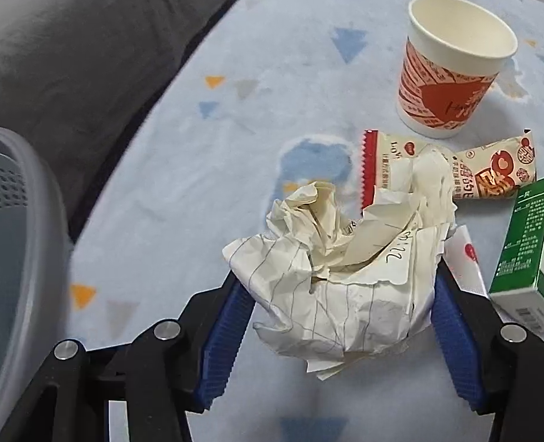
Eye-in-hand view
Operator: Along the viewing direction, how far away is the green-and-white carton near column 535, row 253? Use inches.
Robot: 6
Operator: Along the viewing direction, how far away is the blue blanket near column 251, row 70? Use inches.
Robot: 10
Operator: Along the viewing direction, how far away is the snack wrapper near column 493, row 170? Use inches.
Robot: 7
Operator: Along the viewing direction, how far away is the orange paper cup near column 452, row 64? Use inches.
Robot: 6
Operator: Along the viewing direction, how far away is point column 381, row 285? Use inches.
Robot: 4
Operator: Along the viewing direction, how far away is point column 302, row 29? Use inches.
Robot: 11
